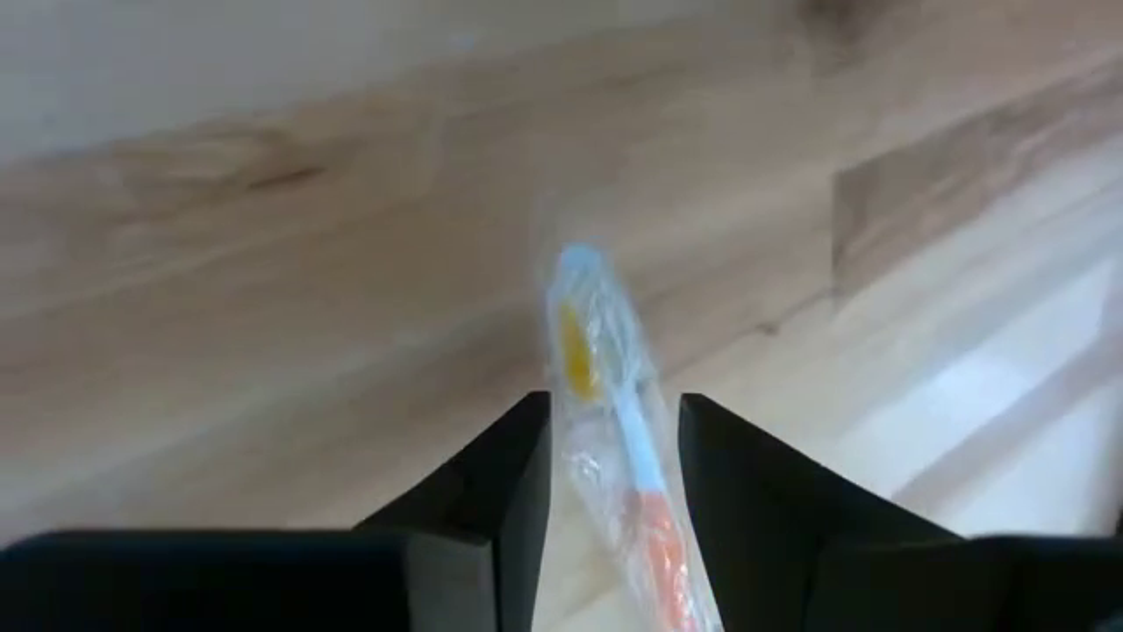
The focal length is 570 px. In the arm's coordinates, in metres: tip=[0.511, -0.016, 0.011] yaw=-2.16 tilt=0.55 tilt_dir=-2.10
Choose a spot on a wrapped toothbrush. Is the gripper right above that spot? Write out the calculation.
Wrapped toothbrush: pixel (641, 509)
Going straight down, the gripper lands at: (569, 382)
Error right in the picture ≈ 0.021 m
Error up in the picture ≈ -0.041 m
Picture right, in the arm's axes = (cos(yaw), sin(yaw)) = (cos(-2.16), sin(-2.16)) = (-0.556, -0.831)
Picture up, in the arm's axes = (-sin(yaw), cos(yaw)) = (0.831, -0.556)
Move = error right × picture right + error up × picture up = 0.021 × (-0.556, -0.831) + (-0.041) × (0.831, -0.556) = (-0.046, 0.005) m
Goal = tip + move = (0.511, -0.016) + (-0.046, 0.005) = (0.465, -0.011) m
Length of the move = √((-0.046)² + 0.005²) = 0.046 m
Lined up (within 0.02 m)? 0.046 ≥ 0.02, so no
